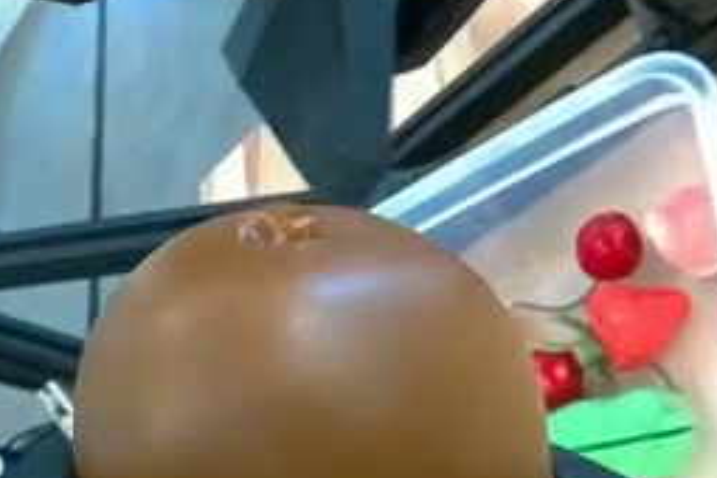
If the small red strawberry at (x=608, y=246) had to be moved to sit on the centre marker, should it go left or right?

Left

Which side of the small red strawberry at (x=608, y=246) do I nudge, left or right, so it ends up farther from the middle of the image?

Left

Would turning the camera to the left make the red toy strawberry at (x=639, y=316) drift toward the edge of the frame?

Yes

Pushing the red toy strawberry at (x=639, y=316) leftward: does that bring it nearer the image centre?

Yes

